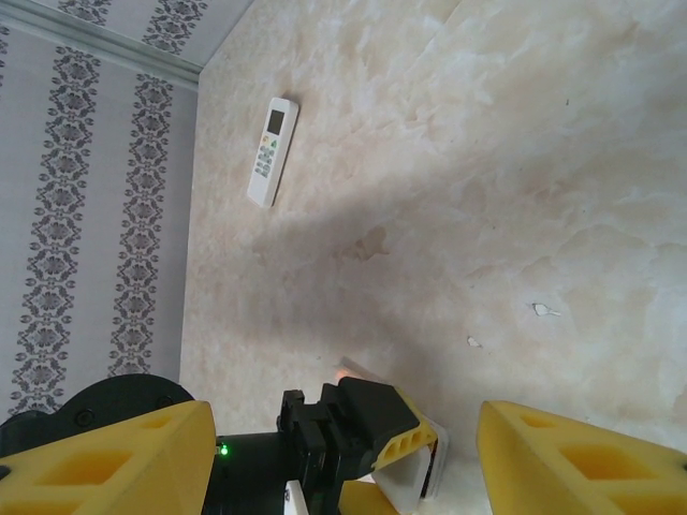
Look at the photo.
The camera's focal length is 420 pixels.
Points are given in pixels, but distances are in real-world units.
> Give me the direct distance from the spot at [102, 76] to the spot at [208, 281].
roughly 0.466 m
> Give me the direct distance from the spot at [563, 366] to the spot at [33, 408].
roughly 0.774 m
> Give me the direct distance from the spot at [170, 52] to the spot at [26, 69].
roughly 0.245 m
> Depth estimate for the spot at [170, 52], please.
roughly 0.830 m
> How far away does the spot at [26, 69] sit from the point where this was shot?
roughly 0.718 m
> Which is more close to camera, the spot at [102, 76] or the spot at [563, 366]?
the spot at [563, 366]
